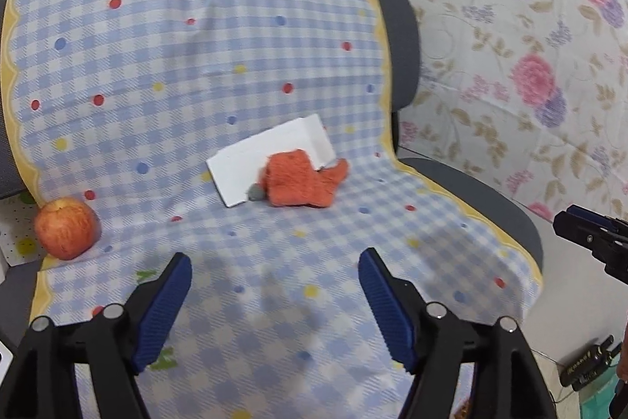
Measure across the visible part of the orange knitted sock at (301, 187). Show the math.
True size ≈ 6.3 cm
Endpoints: (297, 206), (308, 155)
Size in the image = √((308 − 297)² + (206 − 155)²) = 52 px
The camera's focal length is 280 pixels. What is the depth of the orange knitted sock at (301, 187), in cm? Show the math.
Distance from the camera = focal length × true size / size in the image = 280 × 6.3 / 52 = 33.9 cm
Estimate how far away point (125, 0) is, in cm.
22.5
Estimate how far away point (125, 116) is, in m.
0.270
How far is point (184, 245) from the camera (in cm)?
27.7
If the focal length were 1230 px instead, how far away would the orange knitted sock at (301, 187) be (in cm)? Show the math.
Distance from the camera = focal length × true size / size in the image = 1230 × 6.3 / 52 = 149.0 cm
